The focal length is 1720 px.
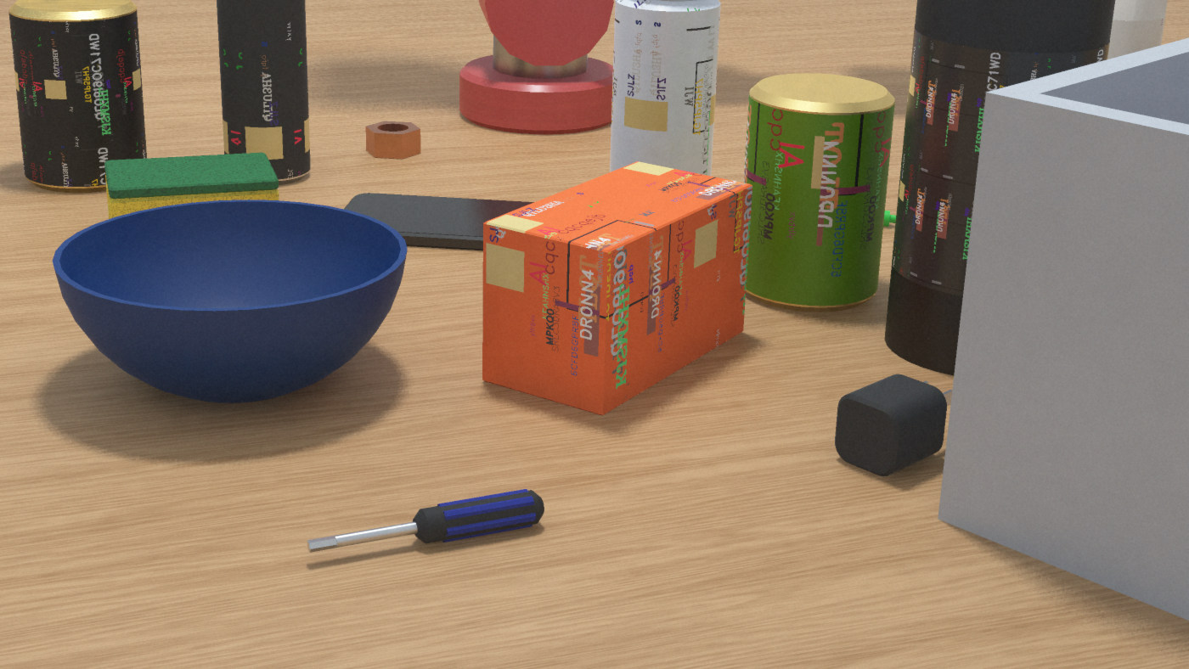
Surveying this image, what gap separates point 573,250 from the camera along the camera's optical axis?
0.736 meters

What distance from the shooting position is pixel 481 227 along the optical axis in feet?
3.195

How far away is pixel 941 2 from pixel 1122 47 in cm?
33.4

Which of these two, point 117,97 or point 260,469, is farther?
point 117,97

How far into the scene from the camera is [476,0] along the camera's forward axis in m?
1.673

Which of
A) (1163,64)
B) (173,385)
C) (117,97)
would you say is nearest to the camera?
(1163,64)

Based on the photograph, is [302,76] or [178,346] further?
[302,76]

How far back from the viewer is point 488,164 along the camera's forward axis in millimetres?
1128

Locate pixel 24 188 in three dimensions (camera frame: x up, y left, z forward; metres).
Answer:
(0.089, 0.348, 1.049)

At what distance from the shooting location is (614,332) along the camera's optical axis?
746 millimetres

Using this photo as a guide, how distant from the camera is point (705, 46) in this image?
0.983m

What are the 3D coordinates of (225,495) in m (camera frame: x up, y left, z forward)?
(-0.063, 0.145, 0.673)

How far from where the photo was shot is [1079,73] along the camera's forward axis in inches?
25.34

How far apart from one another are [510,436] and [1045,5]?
296 millimetres

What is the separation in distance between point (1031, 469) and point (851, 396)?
0.094 meters

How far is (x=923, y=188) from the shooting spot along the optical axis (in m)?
0.795

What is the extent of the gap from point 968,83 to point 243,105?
1.557 ft
